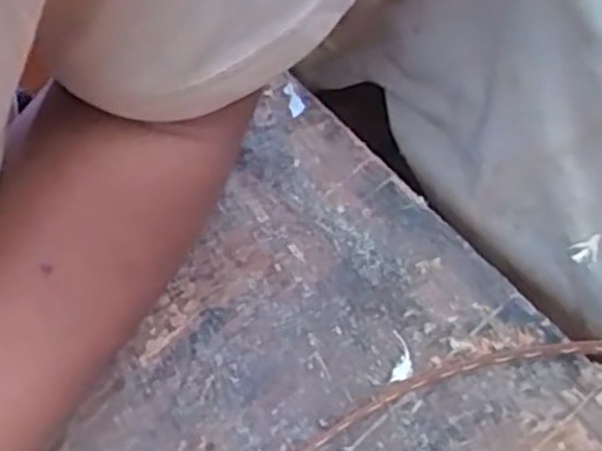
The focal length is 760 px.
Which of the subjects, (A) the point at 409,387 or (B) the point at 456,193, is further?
(B) the point at 456,193

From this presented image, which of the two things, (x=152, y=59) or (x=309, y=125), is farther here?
(x=309, y=125)

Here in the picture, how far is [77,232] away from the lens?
0.922 ft

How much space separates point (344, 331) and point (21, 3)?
0.221 metres

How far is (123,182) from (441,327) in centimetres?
16.1

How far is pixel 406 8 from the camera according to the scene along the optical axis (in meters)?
0.387

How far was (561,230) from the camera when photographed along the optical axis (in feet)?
1.218

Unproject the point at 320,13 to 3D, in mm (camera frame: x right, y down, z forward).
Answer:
(7, -76, 271)

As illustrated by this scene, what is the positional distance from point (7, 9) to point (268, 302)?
212 mm

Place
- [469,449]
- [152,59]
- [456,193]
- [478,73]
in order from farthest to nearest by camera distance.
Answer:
[456,193]
[478,73]
[469,449]
[152,59]

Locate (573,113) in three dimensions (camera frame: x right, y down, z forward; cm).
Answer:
(12.2, -5.0, 34.4)

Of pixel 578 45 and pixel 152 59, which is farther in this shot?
pixel 578 45

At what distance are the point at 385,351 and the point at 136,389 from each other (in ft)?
0.379

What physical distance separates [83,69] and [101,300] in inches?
3.73

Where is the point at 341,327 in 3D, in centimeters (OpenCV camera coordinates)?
(1.9, 4.7, 35.5)

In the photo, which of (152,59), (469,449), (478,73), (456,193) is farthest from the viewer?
(456,193)

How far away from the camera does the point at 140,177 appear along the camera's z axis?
0.917 ft

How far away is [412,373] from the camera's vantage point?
1.134 ft

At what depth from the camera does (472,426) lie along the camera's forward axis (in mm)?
335

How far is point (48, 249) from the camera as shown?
28.2 cm

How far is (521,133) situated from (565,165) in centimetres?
2.5

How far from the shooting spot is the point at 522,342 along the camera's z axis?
34.5 cm

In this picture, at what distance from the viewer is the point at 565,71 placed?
33.8 cm
